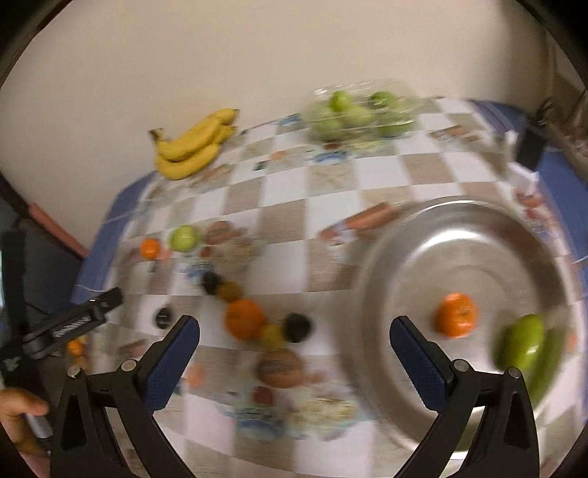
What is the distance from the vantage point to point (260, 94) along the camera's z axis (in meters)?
0.387

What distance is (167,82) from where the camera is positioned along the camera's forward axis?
0.342m

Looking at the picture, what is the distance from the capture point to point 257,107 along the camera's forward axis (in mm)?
414

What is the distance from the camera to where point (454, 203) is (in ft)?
0.586

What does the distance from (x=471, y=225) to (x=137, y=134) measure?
2.424 feet

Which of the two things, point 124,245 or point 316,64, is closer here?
point 316,64

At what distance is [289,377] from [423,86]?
0.547m

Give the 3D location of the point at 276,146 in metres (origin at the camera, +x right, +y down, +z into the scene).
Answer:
(-0.029, -0.191, 0.374)

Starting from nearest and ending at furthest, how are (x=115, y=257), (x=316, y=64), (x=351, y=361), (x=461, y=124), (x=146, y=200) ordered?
(x=351, y=361) → (x=461, y=124) → (x=316, y=64) → (x=115, y=257) → (x=146, y=200)

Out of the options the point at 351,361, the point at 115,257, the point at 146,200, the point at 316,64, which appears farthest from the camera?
the point at 146,200

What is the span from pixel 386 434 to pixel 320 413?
0.064m

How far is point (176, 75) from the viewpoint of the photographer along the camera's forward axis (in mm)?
331

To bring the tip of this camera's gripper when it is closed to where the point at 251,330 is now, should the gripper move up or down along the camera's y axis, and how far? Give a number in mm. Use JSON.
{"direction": "down", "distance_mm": 36}

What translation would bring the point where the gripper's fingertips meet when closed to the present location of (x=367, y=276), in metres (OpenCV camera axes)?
(0.061, -0.017, 0.051)

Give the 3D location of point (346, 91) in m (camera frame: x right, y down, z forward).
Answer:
(0.096, -0.291, 0.324)

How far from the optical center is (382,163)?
274mm

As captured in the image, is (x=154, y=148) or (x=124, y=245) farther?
(x=154, y=148)

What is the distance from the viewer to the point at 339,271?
22.4cm

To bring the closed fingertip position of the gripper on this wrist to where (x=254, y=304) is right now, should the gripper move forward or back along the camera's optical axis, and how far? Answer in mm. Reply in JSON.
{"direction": "forward", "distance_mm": 84}

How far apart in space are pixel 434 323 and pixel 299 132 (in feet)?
1.223

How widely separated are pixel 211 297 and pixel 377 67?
1.628 ft

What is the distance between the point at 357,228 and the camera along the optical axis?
24.0 centimetres

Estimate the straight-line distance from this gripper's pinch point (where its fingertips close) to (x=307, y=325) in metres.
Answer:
0.069

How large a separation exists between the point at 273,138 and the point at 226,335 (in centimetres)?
35.4

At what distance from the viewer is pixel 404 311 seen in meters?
0.183

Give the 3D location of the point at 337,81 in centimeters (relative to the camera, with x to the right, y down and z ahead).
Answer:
(8.8, -34.1, 34.9)

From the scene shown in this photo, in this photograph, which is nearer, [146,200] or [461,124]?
[461,124]
